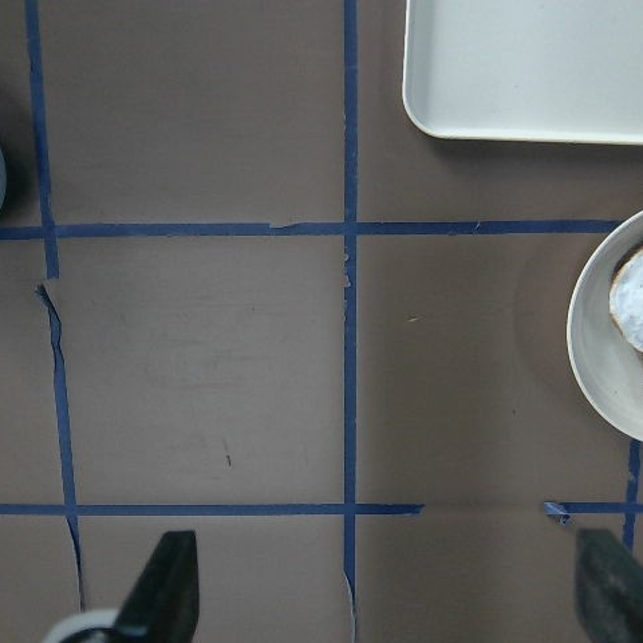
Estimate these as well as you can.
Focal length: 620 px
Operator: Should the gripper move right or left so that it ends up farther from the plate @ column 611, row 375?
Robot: left
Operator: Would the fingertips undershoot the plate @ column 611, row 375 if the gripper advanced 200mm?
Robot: yes
